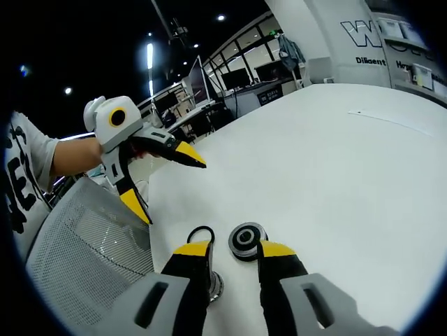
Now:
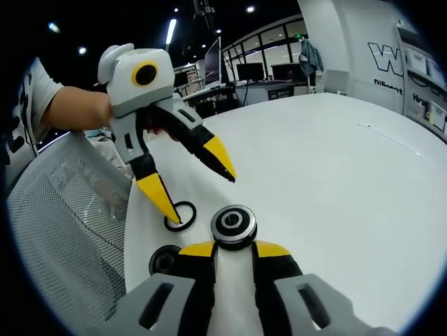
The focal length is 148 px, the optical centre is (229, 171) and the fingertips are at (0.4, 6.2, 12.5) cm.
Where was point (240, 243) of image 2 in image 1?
[255, 254]
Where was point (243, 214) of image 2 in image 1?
[254, 230]
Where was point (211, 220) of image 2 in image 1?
[228, 239]
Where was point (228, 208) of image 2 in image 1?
[241, 227]
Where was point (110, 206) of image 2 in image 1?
[134, 240]
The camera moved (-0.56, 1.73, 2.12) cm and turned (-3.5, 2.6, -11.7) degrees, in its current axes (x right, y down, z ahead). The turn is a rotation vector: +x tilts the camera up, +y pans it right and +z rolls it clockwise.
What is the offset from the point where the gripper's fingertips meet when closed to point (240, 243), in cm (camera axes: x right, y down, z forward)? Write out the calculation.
In image 1: (255, 254)
Lens distortion: too large to triangulate
Estimated depth ≈ 11.7 cm
Right of the camera ≈ 0.9 cm
Down from the camera ≈ 6.1 cm
Offset = (right, down, depth) - fingertips = (0.9, 6.1, 11.7) - (0.4, 6.2, 12.5) = (0.5, -0.1, -0.8) cm
Would the fingertips close on that exact spot? yes
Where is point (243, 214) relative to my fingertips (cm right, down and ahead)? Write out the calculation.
In image 1: (254, 230)
Lens distortion: small
Without the rotation = (254, 230) rotated by (3.5, -2.6, 11.7) degrees = (235, 223)
Parallax in y = 223 - 214 = 9 px, too small to triangulate
Estimated depth ≈ 13.1 cm
Right of the camera = (x - centre x) × depth / focal length = (243 - 229) × 13.1 / 148 = 1.2 cm
Down from the camera = (y - centre y) × depth / focal length = (214 - 171) × 13.1 / 148 = 3.8 cm
Offset = (right, down, depth) - fingertips = (1.2, 3.8, 13.1) - (0.4, 6.2, 12.5) = (0.8, -2.4, 0.6) cm
Would the fingertips close on that exact spot? no
